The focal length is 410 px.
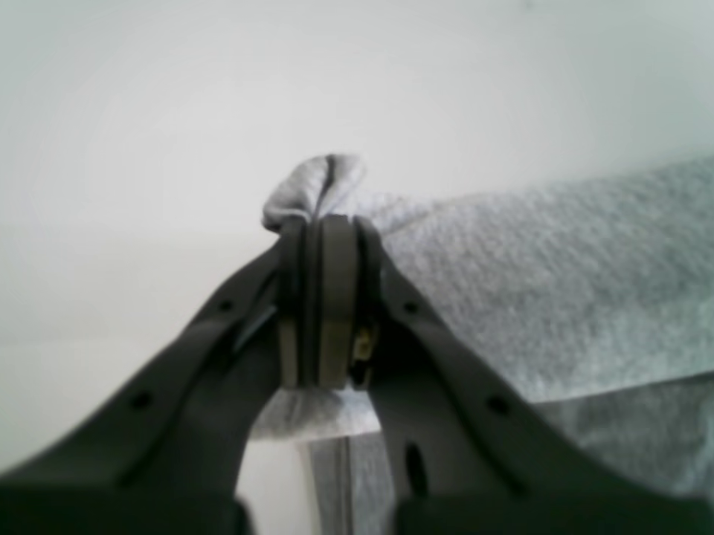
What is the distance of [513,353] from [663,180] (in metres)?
0.10

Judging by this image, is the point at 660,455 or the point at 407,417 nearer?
the point at 407,417

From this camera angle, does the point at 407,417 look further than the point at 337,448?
No

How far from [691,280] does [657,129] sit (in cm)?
7.1

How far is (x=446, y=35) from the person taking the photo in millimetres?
216

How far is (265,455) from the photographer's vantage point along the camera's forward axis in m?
0.20

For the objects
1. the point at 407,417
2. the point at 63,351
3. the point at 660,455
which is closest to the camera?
the point at 407,417

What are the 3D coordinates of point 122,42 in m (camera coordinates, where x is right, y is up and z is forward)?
(-0.160, 0.153, 0.261)

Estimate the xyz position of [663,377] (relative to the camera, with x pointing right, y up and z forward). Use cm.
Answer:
(11.8, -4.3, 16.7)

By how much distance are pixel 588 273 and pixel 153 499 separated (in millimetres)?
177

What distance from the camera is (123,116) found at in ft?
0.83

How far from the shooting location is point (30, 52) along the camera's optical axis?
280 mm

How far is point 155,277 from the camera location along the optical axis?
0.755ft

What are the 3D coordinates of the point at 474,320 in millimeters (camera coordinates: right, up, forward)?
(49, -22, 174)

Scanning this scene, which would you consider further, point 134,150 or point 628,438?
point 134,150

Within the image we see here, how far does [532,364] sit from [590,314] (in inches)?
1.16

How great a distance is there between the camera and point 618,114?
19.8 cm

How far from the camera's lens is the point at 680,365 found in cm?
16.7

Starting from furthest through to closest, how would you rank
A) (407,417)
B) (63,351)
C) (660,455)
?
(63,351)
(660,455)
(407,417)

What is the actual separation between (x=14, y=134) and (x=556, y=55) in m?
0.35

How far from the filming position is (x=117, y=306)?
23.3 cm

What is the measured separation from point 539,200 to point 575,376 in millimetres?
78

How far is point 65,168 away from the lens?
0.26m
